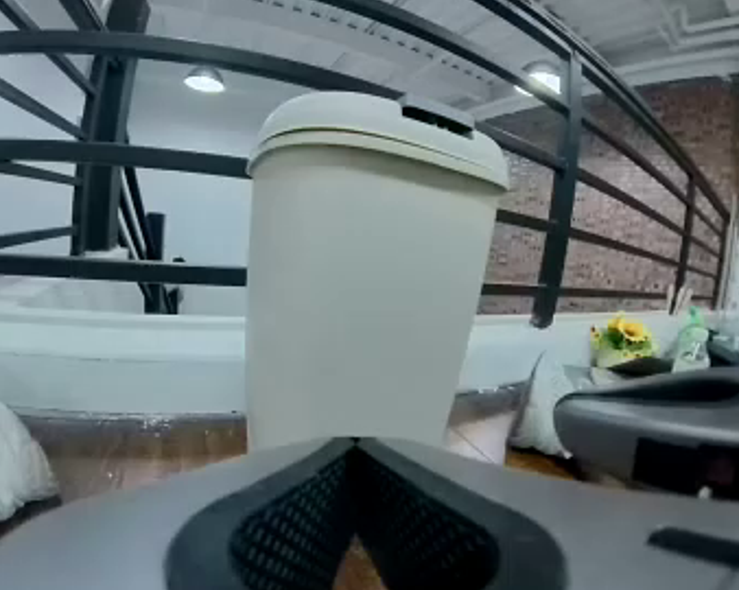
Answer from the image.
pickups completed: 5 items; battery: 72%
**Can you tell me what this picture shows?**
A pale lidded bin stands in front of a black metal railing, with yellow flowers and a spray bottle off to the right and a brick wall behind.

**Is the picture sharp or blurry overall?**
Blurry

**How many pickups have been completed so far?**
So far, 5 items have been picked up.

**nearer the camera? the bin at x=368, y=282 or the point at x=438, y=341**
bin at x=368, y=282

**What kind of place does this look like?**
Indoor space with metal railings

